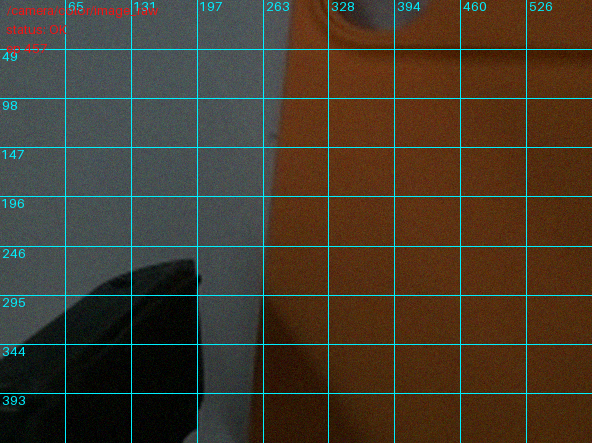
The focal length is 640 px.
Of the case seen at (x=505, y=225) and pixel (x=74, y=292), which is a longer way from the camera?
pixel (x=74, y=292)
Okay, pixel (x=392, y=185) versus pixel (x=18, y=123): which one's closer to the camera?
pixel (x=392, y=185)
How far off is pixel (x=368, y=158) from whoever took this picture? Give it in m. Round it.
0.10 metres
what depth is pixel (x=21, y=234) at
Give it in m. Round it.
0.13 metres
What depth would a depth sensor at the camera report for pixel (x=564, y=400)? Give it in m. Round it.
0.08 metres
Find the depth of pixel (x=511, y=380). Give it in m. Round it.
0.09 metres
